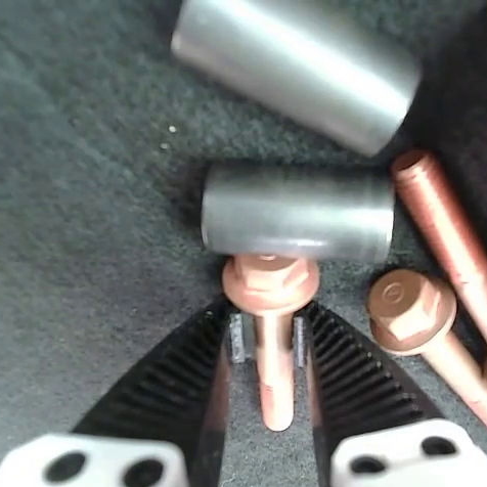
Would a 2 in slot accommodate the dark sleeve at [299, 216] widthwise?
yes

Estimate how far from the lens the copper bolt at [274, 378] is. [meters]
0.128 m

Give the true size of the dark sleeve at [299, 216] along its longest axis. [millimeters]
39 mm

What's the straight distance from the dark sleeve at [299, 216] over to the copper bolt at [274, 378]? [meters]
0.055 m

